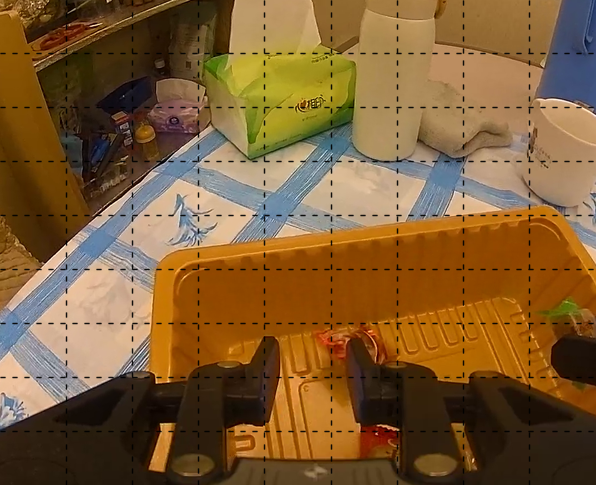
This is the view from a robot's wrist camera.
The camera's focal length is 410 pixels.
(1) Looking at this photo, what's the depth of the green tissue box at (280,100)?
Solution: Its depth is about 37.8cm.
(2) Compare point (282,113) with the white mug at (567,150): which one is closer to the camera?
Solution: The white mug at (567,150) is closest.
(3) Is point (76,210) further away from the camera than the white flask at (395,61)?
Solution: Yes.
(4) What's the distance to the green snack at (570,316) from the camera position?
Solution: About 14.8cm from the camera.
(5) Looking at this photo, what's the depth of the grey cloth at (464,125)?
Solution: Around 39.9cm.
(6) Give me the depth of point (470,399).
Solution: Maybe 8.7cm.
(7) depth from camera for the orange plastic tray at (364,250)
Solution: It's roughly 24.5cm from the lens.
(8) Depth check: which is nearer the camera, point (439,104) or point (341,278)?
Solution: Point (341,278), it seems.
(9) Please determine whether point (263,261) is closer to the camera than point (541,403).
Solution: No.
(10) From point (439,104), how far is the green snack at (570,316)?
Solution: About 35.2cm, straight-line.
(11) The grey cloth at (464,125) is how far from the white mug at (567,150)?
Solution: My estimate is 12.0cm.
